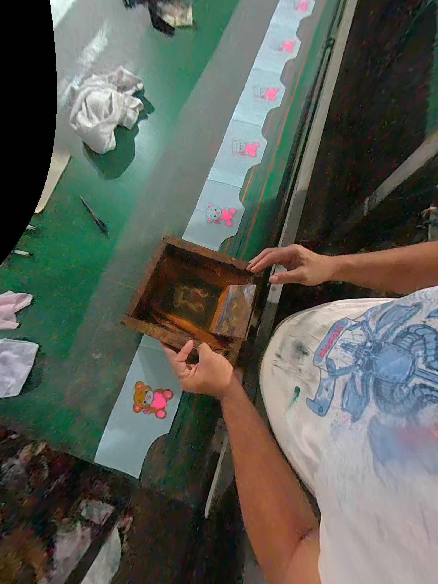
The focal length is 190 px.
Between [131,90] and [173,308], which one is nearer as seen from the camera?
[173,308]

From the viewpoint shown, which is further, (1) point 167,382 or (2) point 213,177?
(2) point 213,177

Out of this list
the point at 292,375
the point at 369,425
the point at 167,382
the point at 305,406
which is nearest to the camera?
the point at 369,425

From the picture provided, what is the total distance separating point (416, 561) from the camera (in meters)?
0.125

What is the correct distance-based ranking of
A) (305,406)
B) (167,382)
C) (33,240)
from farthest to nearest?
1. (33,240)
2. (167,382)
3. (305,406)

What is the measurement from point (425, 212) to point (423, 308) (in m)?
0.652

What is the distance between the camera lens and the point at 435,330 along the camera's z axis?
183 millimetres

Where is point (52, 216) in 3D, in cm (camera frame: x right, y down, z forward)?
(-46.1, -20.9, 52.0)

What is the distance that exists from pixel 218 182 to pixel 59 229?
1.522 ft

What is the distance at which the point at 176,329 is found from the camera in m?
0.442

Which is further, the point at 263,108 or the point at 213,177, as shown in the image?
the point at 263,108

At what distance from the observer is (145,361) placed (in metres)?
0.438

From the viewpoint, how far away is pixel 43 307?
0.480m

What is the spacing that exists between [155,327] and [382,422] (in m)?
0.375

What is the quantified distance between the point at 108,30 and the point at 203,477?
4.918ft

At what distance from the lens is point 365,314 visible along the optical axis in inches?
10.40

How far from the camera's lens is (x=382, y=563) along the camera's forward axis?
0.137 meters

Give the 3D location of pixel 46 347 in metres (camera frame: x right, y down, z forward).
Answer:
(-0.420, 0.135, 0.456)

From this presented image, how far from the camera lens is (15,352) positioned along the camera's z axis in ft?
1.456

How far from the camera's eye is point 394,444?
16.2cm

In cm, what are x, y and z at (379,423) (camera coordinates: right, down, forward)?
(15.3, 12.6, 17.9)

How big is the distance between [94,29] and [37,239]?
34.17 inches

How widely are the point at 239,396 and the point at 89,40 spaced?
129.4 centimetres
